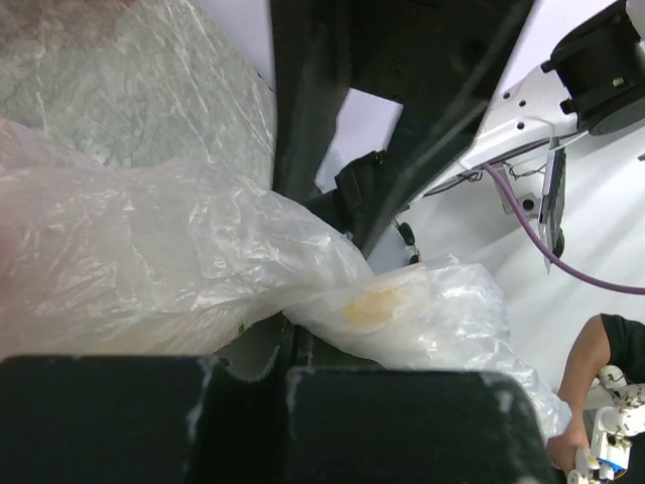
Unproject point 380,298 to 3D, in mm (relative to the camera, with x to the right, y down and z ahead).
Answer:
(13, 12, 84)

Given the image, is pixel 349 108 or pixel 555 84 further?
pixel 349 108

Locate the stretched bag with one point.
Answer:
[202,262]

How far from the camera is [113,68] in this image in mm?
360

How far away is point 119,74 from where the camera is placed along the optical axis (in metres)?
0.364

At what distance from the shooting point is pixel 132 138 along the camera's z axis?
34.9 centimetres

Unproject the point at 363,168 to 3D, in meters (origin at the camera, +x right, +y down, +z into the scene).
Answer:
(0.051, -0.091, 0.476)

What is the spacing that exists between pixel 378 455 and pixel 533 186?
95.4cm

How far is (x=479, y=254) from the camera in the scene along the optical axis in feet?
3.893

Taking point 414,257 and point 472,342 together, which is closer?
point 472,342

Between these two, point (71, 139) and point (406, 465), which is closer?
point (406, 465)

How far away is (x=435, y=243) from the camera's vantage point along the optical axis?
1163mm

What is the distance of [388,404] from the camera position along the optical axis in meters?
0.032

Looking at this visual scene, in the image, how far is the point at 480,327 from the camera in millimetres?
86

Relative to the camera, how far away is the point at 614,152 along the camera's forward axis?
35.92 inches

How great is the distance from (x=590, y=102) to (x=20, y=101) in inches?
18.31

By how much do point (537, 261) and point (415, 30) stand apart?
1242 millimetres

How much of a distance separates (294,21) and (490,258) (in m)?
1.207
